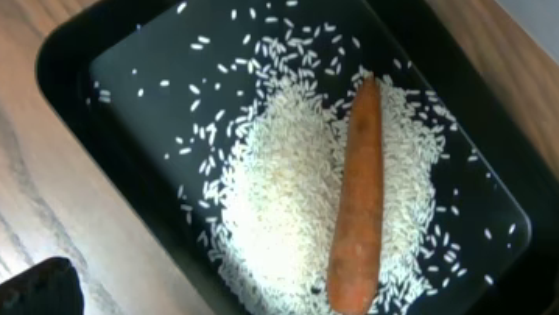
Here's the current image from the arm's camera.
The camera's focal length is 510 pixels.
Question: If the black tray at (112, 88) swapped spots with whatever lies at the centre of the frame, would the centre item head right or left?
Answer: Left

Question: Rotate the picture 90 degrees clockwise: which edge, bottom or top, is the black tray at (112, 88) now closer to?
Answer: Top

